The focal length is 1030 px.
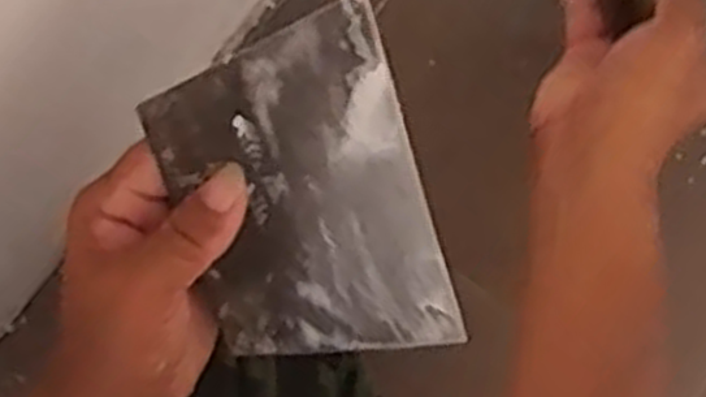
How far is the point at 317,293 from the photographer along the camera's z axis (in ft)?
1.459

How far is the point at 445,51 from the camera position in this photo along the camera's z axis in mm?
639

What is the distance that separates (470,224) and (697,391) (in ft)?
0.548

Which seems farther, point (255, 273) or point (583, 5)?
point (583, 5)

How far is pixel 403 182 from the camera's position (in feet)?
1.369

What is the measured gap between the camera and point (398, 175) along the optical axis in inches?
16.40

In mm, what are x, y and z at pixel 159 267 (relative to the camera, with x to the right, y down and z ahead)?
(-76, 27, 412)

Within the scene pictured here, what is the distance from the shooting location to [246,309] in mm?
452

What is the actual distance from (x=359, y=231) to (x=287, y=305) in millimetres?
49

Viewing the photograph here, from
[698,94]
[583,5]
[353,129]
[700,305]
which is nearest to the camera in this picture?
[353,129]

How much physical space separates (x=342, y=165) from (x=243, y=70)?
5.5cm

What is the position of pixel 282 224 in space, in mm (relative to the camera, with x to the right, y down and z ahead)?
(-29, 11, 435)

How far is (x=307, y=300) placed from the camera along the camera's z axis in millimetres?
447

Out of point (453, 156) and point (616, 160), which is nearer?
point (616, 160)

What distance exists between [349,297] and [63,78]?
0.197 m

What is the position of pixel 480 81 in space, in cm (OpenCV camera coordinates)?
(8.0, -7.4, 64.2)

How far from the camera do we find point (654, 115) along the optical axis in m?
0.452

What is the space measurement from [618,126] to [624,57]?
0.039 metres

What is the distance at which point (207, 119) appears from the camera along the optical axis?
1.386 feet

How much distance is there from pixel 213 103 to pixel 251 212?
0.158ft

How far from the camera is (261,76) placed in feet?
1.353

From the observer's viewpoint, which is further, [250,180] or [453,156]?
[453,156]

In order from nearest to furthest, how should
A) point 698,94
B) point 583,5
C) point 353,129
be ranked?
point 353,129, point 698,94, point 583,5
